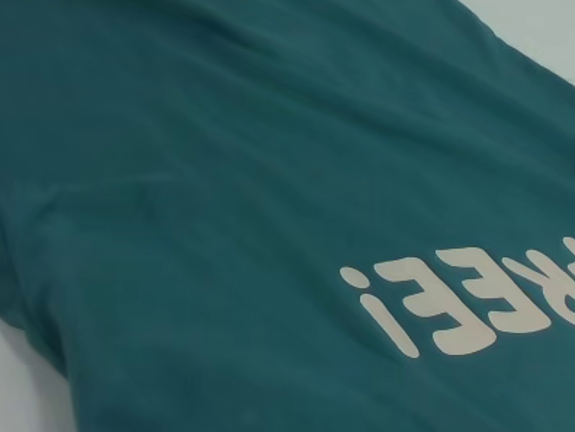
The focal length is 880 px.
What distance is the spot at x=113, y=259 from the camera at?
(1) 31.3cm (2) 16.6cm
1

